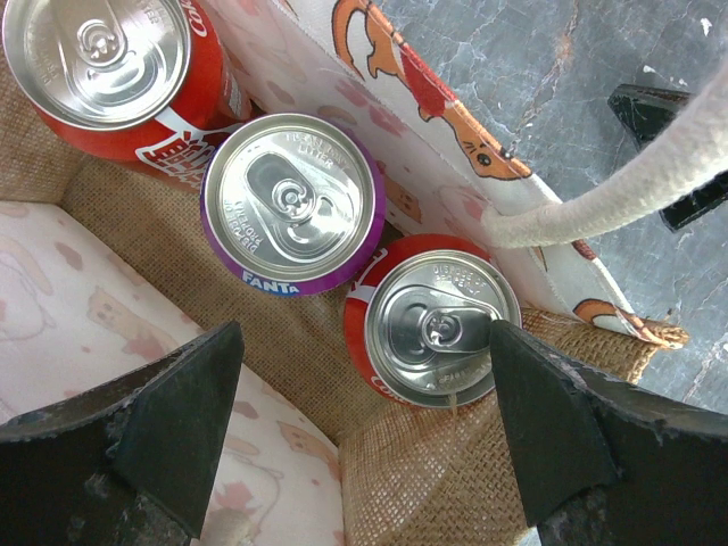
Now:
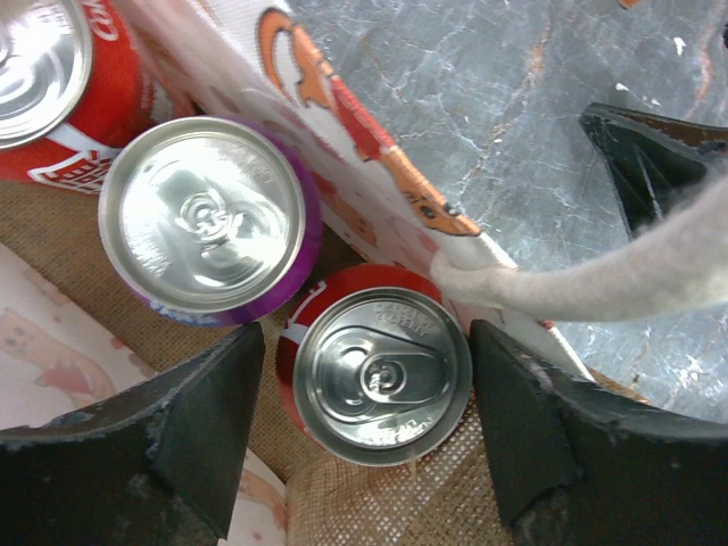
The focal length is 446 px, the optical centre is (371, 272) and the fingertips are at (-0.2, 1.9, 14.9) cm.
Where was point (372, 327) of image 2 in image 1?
[431, 286]
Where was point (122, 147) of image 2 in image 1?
[209, 131]
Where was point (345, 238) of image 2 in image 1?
[390, 218]
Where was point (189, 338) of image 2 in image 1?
[247, 314]
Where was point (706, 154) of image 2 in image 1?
out of view
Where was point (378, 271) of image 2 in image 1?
[434, 236]
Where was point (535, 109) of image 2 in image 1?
[564, 94]
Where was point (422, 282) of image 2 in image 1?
[471, 246]
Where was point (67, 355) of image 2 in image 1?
[146, 328]
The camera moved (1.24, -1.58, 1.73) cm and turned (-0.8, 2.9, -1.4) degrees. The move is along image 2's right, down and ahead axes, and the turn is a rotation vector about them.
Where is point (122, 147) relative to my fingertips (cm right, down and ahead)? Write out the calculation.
In image 1: (209, 131)
Lens distortion: small
Without the rotation = (209, 131) rotated by (0.8, -2.9, 1.4) degrees = (186, 117)
Shift in x = 186 − 122 = 64 px
Pixels from centre = 186 − 371 = -185 px
Depth = (focal length × move right − pixels from centre × move ahead) ÷ shift = (446 × 1.24 − (-185) × 1.73) ÷ 64 = (553.04 − (-320.05)) ÷ 64 = 873.09 ÷ 64 = 13.6 cm
Right of the camera = (x − centre x) × depth ÷ focal length = (122 − 371) × 13.6 ÷ 446 = -7.6 cm
Down from the camera = (y − centre y) × depth ÷ focal length = (147 − 272) × 13.6 ÷ 446 = -3.8 cm
Offset = (right, down, depth) − fingertips = (-7.6, -3.8, 13.6) − (-0.2, 1.9, 14.9) = (-7.4, -5.7, -1.3) cm
Would closing now pinch that exact spot? no
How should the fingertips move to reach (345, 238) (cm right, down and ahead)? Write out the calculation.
In image 1: (390, 218)
Lens distortion: small
Without the rotation = (390, 218) rotated by (0.8, -2.9, 1.4) degrees = (369, 212)
Shift in y = 212 − 238 = -26 px
Pixels from centre = 212 − 272 = -60 px
Depth = (focal length × move down − pixels from centre × move ahead) ÷ shift = (446 × (-1.58) − (-60) × 1.73) ÷ (-26) = (-704.68 − (-103.8)) ÷ (-26) = -600.88 ÷ (-26) = 23.1 cm
Right of the camera = (x − centre x) × depth ÷ focal length = (345 − 371) × 23.1 ÷ 446 = -1.3 cm
Down from the camera = (y − centre y) × depth ÷ focal length = (238 − 272) × 23.1 ÷ 446 = -1.8 cm
Offset = (right, down, depth) − fingertips = (-1.3, -1.8, 23.1) − (-0.2, 1.9, 14.9) = (-1.1, -3.7, 8.2) cm
Would closing now pinch that exact spot? no
